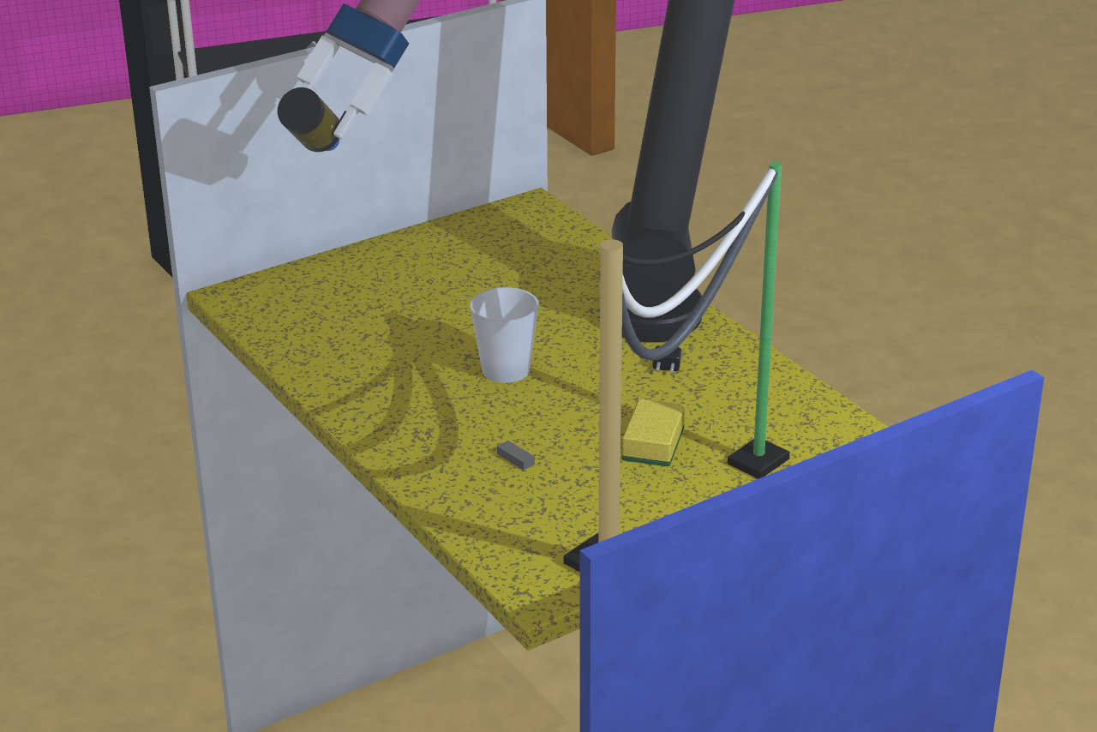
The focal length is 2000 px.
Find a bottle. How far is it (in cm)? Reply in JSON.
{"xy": [308, 119], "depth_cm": 259.0}
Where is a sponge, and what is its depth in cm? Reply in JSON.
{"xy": [653, 432], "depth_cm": 250.5}
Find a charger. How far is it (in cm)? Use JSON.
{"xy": [668, 361], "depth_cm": 268.8}
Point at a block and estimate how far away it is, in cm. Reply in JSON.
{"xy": [515, 455], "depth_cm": 250.5}
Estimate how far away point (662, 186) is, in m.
2.666
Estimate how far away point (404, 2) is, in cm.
264.6
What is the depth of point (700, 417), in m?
2.599
